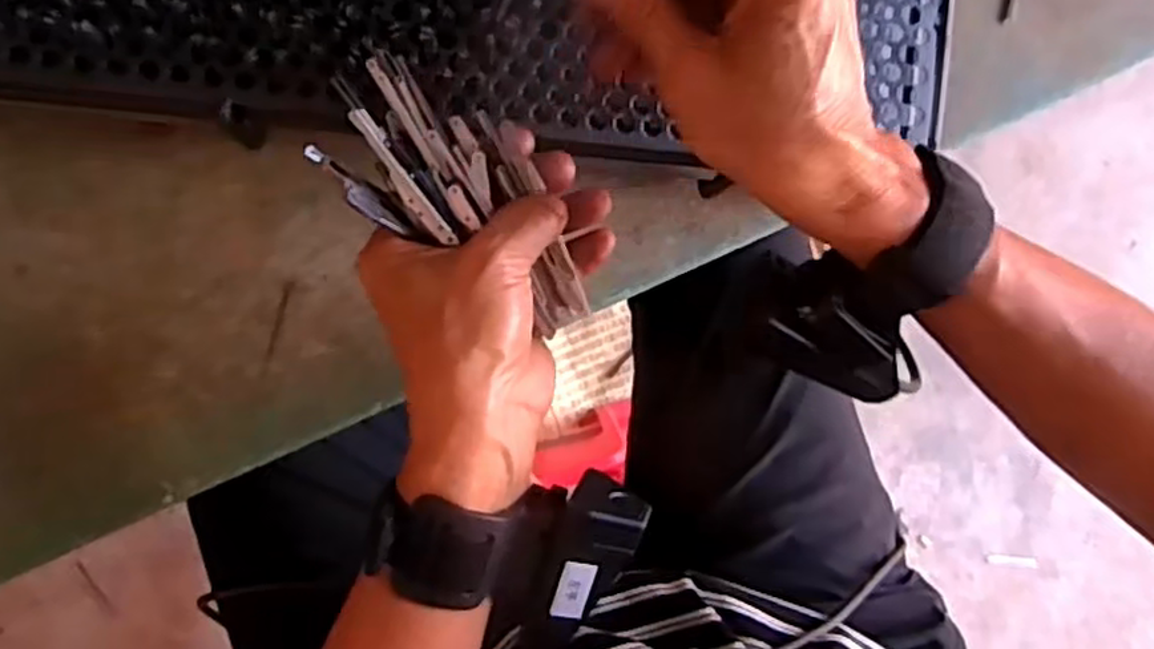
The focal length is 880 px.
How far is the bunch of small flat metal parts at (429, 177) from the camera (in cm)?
33.7
